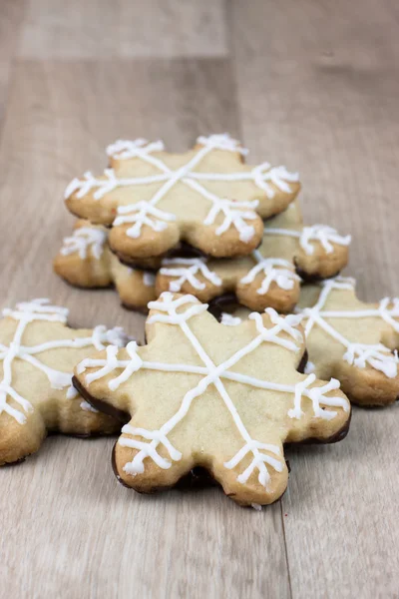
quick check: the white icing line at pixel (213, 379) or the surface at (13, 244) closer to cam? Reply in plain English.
Pretty sure it's the white icing line at pixel (213, 379).

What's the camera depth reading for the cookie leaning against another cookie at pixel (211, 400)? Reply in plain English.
Roughly 34.4 cm.

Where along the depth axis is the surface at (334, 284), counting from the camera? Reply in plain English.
39.9 cm, roughly.

